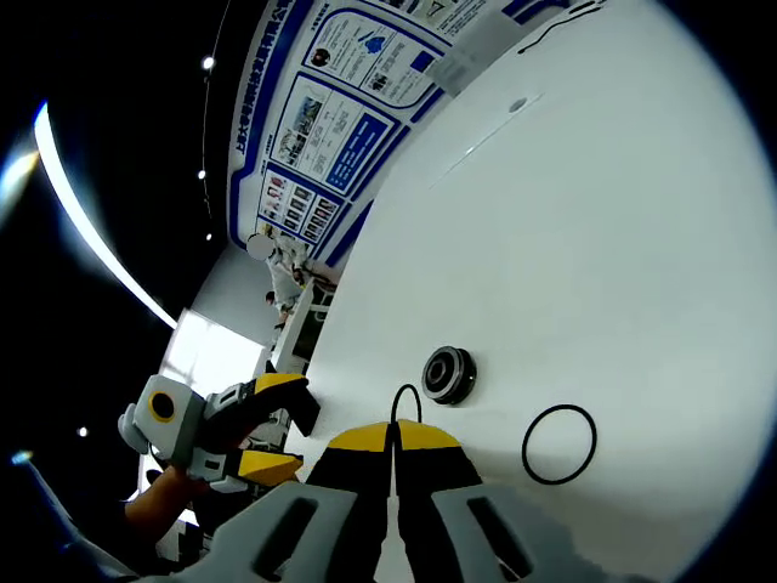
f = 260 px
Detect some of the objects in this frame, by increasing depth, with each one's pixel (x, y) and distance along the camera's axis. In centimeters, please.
black metal bearing: [449, 374], 17.0 cm
blue white wall poster: [325, 135], 200.8 cm
blue white wall poster: [298, 208], 294.7 cm

